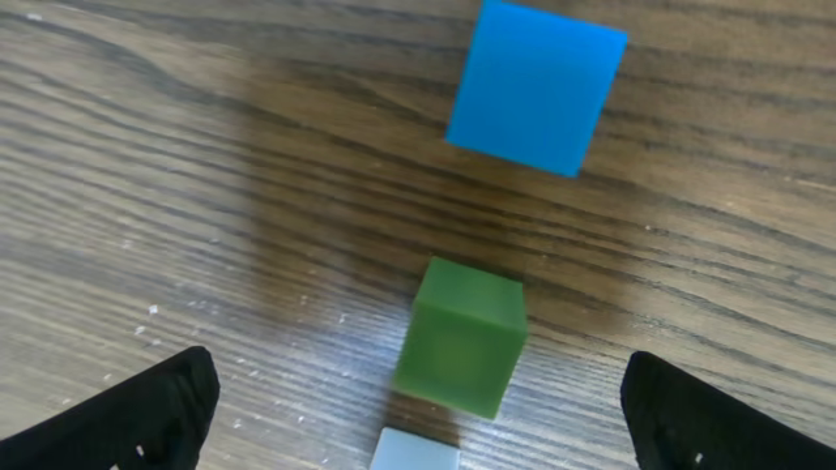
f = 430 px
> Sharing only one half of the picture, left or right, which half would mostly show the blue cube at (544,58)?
right
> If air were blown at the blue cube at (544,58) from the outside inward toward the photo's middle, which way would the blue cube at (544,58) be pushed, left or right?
left
